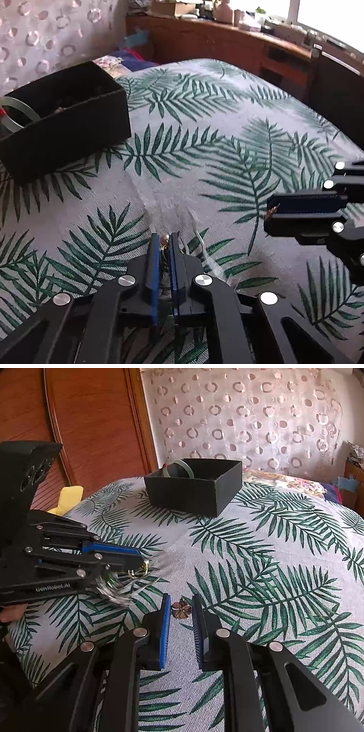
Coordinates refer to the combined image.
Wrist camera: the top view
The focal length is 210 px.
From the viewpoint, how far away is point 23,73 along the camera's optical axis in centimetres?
128.9

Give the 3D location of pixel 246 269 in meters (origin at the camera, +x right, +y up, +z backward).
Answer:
(0.045, -0.059, -0.131)

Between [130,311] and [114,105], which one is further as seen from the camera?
[114,105]

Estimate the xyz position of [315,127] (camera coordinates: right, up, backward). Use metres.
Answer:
(0.201, 0.082, -0.259)

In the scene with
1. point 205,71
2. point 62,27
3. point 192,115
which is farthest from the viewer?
point 62,27

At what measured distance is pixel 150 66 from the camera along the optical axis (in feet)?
3.484

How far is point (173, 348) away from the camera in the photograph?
95mm

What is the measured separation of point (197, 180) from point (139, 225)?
0.062 m

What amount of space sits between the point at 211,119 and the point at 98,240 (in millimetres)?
179

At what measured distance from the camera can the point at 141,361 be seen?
87mm

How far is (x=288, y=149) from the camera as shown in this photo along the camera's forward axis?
0.217 meters

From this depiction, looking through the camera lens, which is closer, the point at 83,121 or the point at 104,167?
the point at 83,121

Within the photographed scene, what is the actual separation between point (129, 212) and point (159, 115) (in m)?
0.133

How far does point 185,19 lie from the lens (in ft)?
4.117

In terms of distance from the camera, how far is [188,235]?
14.4 cm

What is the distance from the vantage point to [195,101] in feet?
0.865

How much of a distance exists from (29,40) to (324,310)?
2184mm
